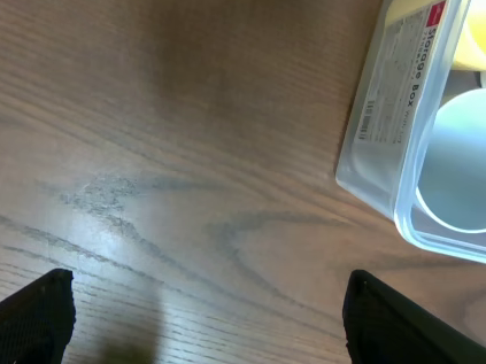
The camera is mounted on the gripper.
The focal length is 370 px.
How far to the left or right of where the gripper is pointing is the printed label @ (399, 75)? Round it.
Should be 11 centimeters to the right.
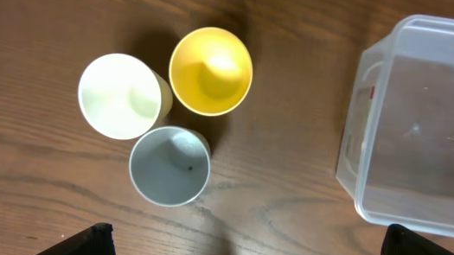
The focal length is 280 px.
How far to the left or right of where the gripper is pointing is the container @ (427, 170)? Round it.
Should be 23 centimeters to the right.
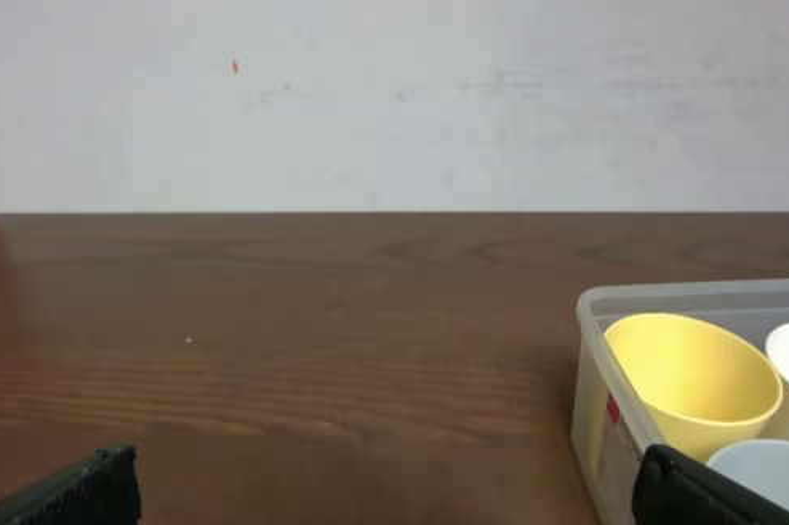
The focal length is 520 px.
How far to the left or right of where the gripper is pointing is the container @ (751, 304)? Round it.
Should be 20 centimeters to the right.
